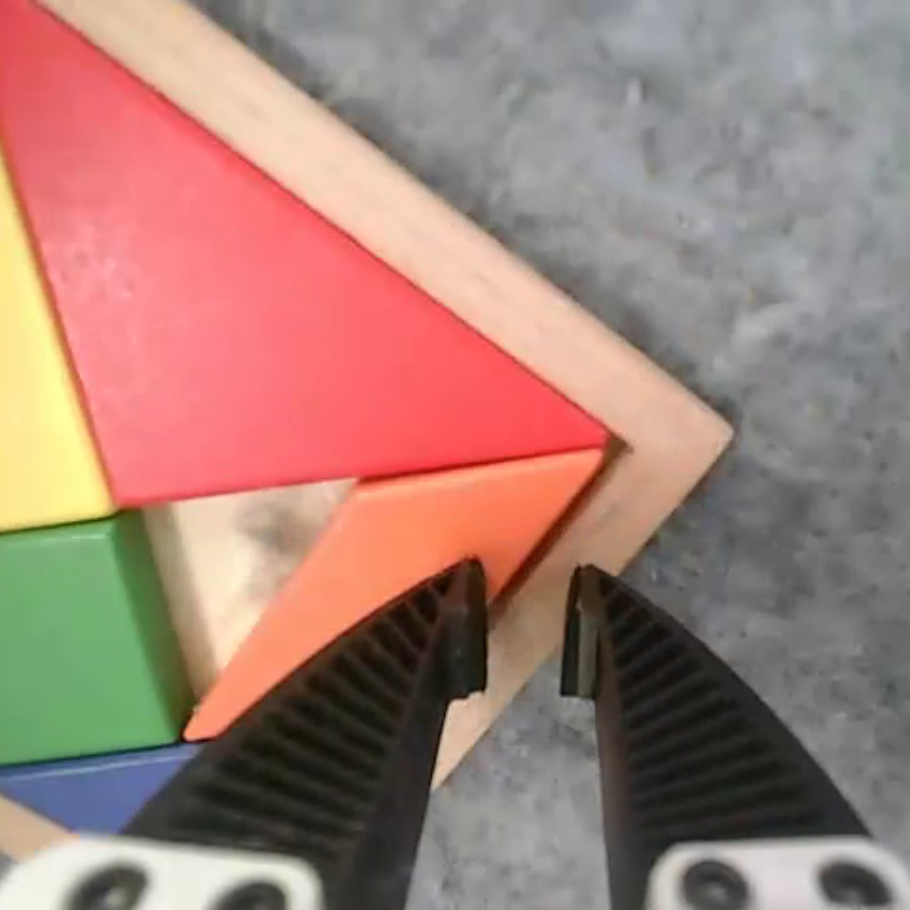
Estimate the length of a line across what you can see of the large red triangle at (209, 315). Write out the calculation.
Real span ≈ 4.3 cm
Edges: (104, 457), (296, 200)
Span in the image = √((296 − 104)² + (457 − 200)²) = 321 px
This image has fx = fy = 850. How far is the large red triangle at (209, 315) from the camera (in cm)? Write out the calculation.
Distance from the camera = focal length × real span ÷ span in the image = 850 × 4.3 ÷ 321 = 11.4 cm
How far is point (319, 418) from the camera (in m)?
0.116
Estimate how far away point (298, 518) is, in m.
0.123
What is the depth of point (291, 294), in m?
0.111
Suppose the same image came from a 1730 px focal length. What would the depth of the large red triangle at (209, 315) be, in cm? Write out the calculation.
Distance from the camera = focal length × real span ÷ span in the image = 1730 × 4.3 ÷ 321 = 23.2 cm
